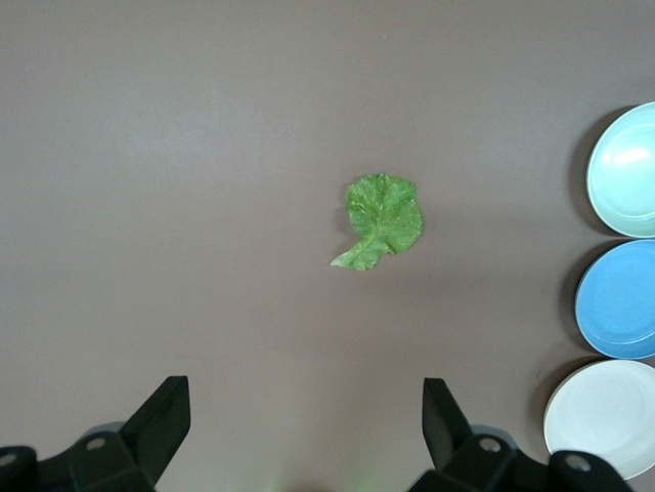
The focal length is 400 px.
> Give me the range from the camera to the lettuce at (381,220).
607 millimetres
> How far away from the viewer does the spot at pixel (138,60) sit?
566 millimetres
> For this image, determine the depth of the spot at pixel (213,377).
666 millimetres
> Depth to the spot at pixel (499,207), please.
615 millimetres
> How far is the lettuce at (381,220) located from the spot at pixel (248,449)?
461 millimetres
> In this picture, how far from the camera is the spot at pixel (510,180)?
608 millimetres
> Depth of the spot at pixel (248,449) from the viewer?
694 millimetres
